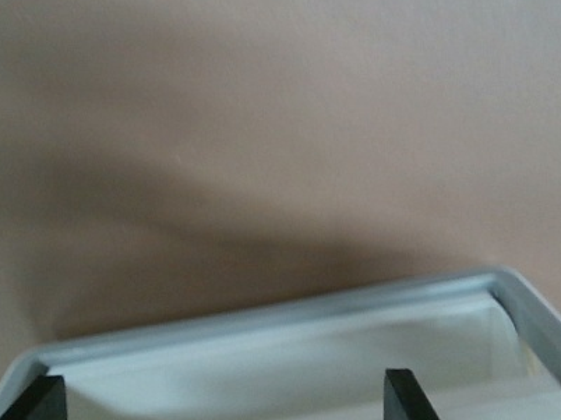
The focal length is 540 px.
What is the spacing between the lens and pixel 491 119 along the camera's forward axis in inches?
10.71

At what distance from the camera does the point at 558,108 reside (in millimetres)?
272

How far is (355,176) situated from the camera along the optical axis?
0.921 ft

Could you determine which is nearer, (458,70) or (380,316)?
(458,70)

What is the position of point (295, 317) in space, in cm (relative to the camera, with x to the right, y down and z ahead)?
(0.8, 5.8, 29.9)

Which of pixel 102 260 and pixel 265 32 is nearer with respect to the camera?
pixel 265 32

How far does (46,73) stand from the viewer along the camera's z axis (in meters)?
0.247

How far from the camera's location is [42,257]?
290mm

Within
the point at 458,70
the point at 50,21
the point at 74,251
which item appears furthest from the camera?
the point at 74,251

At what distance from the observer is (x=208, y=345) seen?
0.295 metres

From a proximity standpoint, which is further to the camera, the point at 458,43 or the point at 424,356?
the point at 424,356

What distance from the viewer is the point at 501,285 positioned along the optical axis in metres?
0.292

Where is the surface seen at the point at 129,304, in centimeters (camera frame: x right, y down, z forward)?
(-8.6, 5.3, 30.6)

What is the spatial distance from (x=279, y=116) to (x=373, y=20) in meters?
0.063

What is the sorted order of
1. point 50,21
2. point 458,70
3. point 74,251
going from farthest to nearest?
point 74,251 > point 458,70 > point 50,21

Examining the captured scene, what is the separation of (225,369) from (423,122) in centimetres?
16.6

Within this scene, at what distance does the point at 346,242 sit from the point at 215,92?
107 mm

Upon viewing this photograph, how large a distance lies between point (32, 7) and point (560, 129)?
262 mm

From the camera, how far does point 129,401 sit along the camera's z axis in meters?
0.298

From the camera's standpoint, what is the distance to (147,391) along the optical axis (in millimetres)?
297

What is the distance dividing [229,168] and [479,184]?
0.131 metres

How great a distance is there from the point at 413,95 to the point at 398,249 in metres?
0.086

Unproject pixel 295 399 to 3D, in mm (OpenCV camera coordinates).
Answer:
(8, 105, 305)
